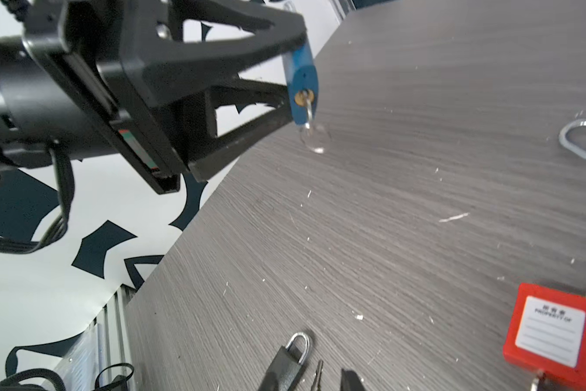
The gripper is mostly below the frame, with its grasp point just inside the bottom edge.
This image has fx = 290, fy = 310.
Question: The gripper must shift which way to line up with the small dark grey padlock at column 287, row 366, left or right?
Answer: left

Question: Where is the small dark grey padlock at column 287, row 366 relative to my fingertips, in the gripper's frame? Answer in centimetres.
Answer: left: 1.9; down: 14.6; forward: 12.0

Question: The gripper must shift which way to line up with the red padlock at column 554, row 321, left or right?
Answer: right

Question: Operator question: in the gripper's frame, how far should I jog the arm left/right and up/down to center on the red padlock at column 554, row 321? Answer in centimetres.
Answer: right: 14.3; down: 3.9

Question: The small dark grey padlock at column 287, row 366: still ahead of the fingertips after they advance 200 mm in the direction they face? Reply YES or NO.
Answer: NO.

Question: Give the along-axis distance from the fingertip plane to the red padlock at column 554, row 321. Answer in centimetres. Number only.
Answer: 6.3

